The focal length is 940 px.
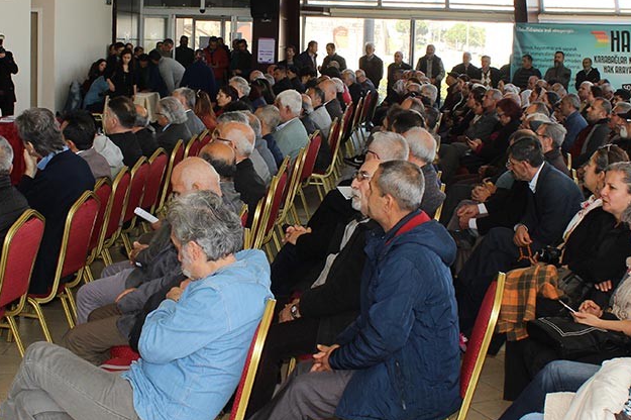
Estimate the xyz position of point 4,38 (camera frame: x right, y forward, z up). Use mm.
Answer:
(-4532, 13476, 2494)

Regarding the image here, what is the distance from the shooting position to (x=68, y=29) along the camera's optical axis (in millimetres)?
15901

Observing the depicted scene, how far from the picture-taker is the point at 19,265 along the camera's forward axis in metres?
3.89

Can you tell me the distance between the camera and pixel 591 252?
436 cm

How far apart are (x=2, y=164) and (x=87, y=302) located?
759mm

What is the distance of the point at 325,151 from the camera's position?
9.19 m

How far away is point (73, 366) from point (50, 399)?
0.40ft

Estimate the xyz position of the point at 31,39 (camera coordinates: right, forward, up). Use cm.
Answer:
(-467, 1524, 280)

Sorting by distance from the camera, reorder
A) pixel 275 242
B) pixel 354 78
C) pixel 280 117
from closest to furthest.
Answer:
pixel 275 242
pixel 280 117
pixel 354 78

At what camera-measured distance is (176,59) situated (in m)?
16.9

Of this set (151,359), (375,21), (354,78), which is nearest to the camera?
(151,359)

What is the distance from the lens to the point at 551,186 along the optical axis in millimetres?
5161

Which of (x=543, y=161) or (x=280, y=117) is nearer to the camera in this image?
(x=543, y=161)

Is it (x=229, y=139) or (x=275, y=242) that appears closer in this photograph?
(x=229, y=139)

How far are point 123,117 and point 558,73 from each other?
1144cm

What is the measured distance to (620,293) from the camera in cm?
378

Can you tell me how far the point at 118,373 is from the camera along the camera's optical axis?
2.92 m

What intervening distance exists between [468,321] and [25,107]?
1174 cm

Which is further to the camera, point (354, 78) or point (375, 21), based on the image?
point (375, 21)

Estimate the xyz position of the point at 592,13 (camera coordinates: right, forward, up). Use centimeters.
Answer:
(528, 1806, 375)

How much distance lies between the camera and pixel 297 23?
18767 millimetres

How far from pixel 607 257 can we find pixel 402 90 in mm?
7895

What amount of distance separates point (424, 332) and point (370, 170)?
149 cm
